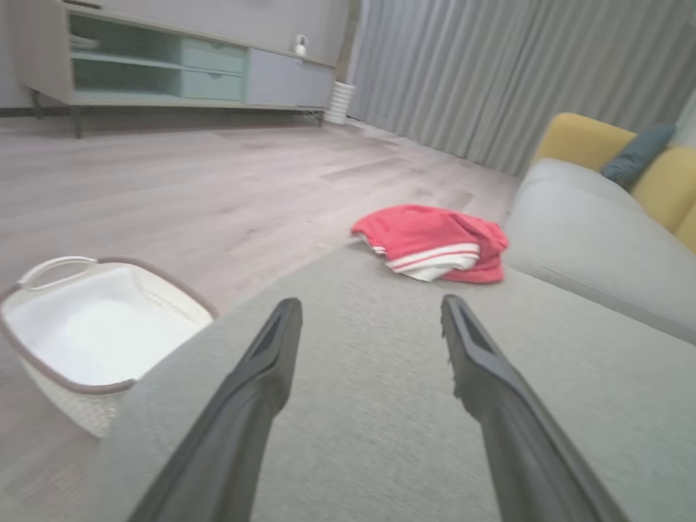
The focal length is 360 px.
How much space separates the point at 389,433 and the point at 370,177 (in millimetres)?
1988

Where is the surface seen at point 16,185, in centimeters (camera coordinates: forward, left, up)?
(114.7, 104.8, 24.0)

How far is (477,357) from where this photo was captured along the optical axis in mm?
77

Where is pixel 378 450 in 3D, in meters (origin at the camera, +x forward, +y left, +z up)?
(0.224, -0.020, -0.124)

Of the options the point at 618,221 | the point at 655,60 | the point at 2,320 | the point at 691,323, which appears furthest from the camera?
the point at 655,60

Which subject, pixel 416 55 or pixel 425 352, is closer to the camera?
pixel 425 352

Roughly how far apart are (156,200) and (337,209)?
2.243 feet

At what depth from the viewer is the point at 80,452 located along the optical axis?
1.703 feet

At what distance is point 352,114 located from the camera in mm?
4126

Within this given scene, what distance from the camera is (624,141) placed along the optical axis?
7.332 feet

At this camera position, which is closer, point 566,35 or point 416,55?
point 566,35

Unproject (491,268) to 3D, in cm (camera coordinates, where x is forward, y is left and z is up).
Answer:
(44.5, -18.5, -1.0)

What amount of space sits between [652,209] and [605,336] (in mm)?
1765

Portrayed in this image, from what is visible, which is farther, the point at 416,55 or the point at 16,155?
the point at 416,55

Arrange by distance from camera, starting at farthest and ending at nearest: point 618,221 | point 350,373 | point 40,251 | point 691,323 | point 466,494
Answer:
point 618,221 > point 40,251 > point 691,323 > point 350,373 > point 466,494

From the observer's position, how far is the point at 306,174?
1.90 metres

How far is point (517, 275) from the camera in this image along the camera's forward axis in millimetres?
488

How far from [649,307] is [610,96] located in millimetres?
3306

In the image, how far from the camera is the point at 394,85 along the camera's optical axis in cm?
381.0

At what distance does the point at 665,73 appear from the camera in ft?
8.92

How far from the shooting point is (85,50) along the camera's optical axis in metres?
1.57

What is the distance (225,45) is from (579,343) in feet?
7.54

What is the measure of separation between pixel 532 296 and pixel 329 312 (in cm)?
27.1
